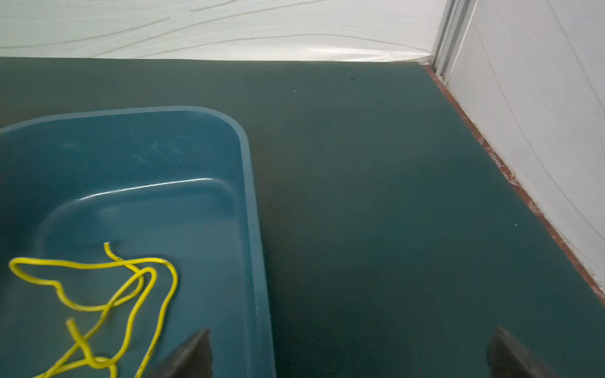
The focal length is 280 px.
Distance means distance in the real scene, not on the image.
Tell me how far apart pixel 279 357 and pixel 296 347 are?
11mm

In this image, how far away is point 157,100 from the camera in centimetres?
34.9

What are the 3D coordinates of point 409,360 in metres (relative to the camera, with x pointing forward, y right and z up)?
(0.168, 0.068, -0.101)

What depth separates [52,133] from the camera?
0.720ft

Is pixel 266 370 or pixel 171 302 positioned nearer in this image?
pixel 266 370

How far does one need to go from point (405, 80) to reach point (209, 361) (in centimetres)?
39.7

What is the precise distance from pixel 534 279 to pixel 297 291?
0.186 metres

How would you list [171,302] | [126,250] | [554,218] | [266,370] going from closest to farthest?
[266,370] < [171,302] < [126,250] < [554,218]

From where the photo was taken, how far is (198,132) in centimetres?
23.3

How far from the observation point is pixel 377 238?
22.5 cm

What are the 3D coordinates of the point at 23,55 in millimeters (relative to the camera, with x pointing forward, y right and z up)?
(418, -344, 157)

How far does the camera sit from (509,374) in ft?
0.241

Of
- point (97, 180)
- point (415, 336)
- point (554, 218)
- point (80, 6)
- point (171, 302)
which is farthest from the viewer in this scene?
point (80, 6)

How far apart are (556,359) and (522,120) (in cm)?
26.0

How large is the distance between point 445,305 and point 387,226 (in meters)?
0.072

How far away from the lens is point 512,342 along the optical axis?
0.247 feet

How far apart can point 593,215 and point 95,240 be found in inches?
16.88

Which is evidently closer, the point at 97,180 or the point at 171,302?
the point at 171,302

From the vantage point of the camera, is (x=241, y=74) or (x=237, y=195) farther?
(x=241, y=74)

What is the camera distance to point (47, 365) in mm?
180

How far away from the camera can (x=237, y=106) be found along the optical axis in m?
0.344

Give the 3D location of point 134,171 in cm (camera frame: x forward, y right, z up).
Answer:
(24.8, -13.0, 1.3)

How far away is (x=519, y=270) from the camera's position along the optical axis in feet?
0.657
